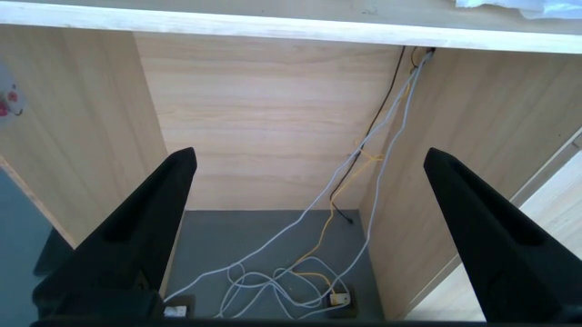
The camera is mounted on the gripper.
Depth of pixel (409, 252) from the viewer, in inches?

37.3 in

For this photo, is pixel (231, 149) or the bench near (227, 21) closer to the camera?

the bench near (227, 21)

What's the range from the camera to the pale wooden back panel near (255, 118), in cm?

100.3 cm

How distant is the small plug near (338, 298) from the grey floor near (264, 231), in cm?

38.9 cm

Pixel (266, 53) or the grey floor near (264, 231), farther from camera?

the grey floor near (264, 231)

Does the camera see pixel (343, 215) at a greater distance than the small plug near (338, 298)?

yes

